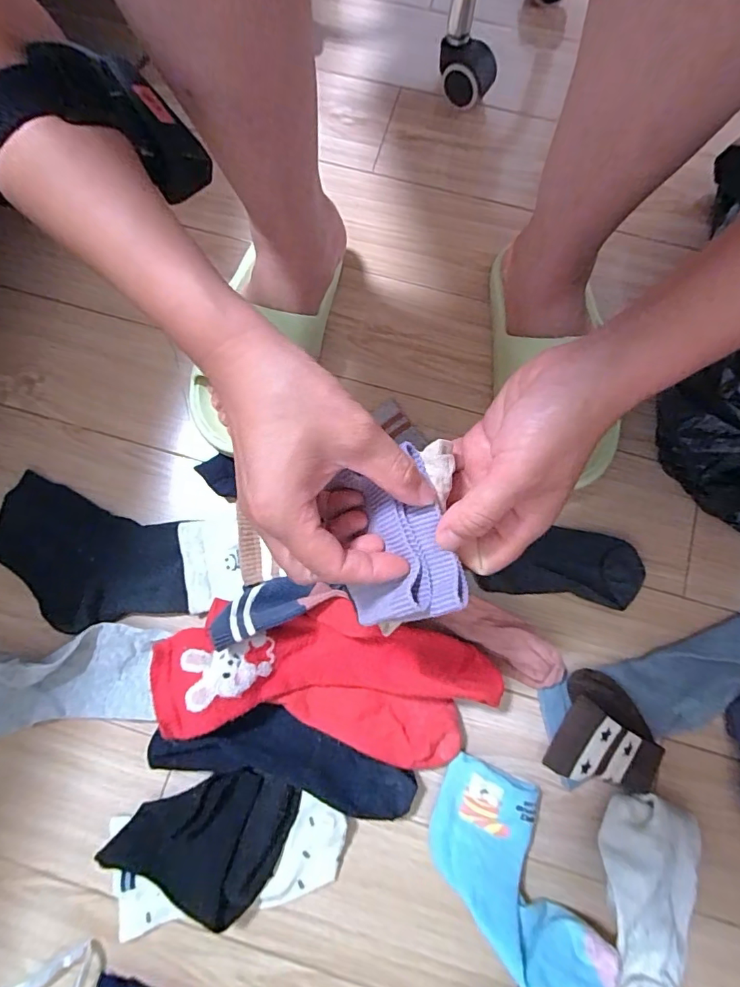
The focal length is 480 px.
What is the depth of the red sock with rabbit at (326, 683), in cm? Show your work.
Opposite edges: (153, 653), (502, 698)
Physical size ≈ 29.4 cm
Size in pixels = √((502 - 153)² + (698 - 653)²) = 352 px
Distance = focal length · physical size / size in pixels = 480 · 29.4 / 352 = 40.1 cm
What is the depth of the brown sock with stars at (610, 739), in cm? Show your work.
Opposite edges: (562, 721), (664, 753)
Physical size ≈ 9.0 cm
Size in pixels = √((664 - 562)² + (753 - 721)²) = 107 px
Distance = focal length · physical size / size in pixels = 480 · 9.0 / 107 = 40.4 cm
